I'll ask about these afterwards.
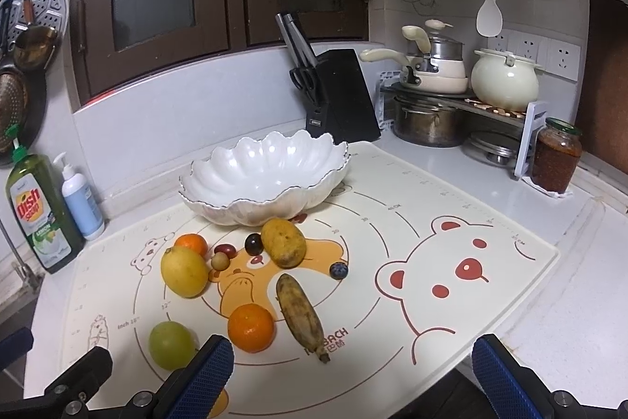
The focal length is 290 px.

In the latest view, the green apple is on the left.
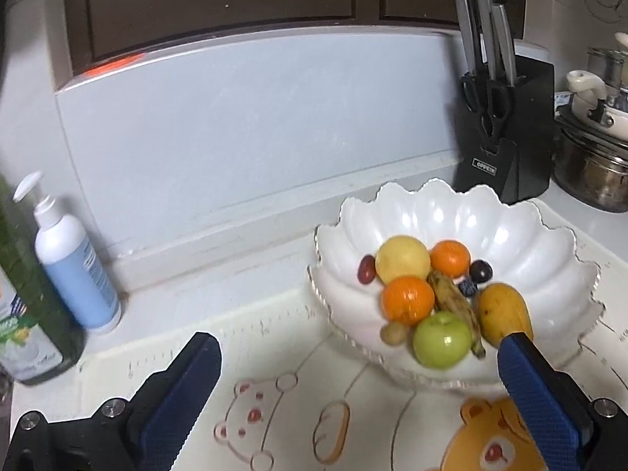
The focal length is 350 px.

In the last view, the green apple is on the right.
